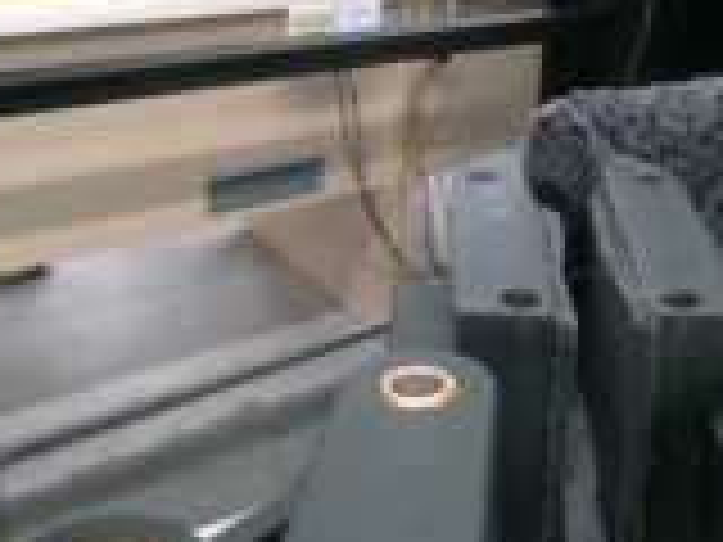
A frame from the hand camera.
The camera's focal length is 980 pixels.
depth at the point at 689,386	0.3 feet
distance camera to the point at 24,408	5.6 feet
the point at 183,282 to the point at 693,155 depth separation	6.4 feet
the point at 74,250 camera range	4.9 feet
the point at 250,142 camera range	5.2 feet
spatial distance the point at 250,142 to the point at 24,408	1.9 feet
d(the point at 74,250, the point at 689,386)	4.9 feet
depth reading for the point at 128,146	4.8 feet
